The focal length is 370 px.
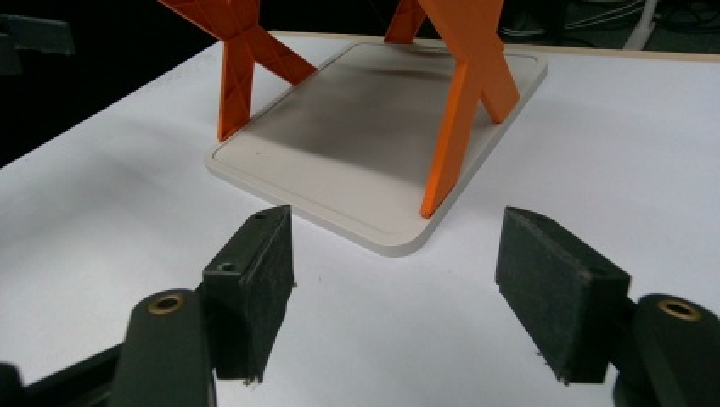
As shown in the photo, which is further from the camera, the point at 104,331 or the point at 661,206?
the point at 104,331

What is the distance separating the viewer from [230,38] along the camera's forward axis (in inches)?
13.28

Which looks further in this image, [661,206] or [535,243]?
[661,206]

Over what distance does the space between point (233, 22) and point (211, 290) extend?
1.087ft

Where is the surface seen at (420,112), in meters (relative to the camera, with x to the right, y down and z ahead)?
(0.054, -0.080, 0.327)

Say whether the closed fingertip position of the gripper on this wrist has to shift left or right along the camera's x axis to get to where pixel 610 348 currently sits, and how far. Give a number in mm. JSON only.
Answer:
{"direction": "right", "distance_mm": 37}

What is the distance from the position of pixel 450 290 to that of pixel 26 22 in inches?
15.08

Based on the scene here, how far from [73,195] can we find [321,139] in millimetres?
276

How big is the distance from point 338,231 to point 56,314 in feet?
0.719

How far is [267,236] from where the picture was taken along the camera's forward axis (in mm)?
83

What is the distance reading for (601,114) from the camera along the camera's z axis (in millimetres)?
285

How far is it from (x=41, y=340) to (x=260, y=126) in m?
0.243

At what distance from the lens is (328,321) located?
8.46 inches

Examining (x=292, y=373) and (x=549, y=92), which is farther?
(x=549, y=92)

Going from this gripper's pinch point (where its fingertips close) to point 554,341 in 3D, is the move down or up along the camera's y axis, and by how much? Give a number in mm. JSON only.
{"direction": "down", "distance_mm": 22}

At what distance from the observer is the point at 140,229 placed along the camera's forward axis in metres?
0.319

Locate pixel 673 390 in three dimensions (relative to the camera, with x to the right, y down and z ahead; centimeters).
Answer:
(4.1, 2.5, 4.8)

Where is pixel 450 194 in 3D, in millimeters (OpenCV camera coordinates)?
(61, -6, 247)

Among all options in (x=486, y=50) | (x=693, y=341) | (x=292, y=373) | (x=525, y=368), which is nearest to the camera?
(x=693, y=341)

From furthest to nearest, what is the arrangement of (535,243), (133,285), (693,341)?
(133,285), (535,243), (693,341)

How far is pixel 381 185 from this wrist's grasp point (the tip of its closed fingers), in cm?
15.9

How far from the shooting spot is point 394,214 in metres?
0.247

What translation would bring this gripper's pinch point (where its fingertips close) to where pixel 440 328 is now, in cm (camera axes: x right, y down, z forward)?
(3.4, 6.0, 8.4)

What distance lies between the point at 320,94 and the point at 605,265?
0.360 m

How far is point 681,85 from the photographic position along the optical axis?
0.938 feet

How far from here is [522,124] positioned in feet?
0.978

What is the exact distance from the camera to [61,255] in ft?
1.050
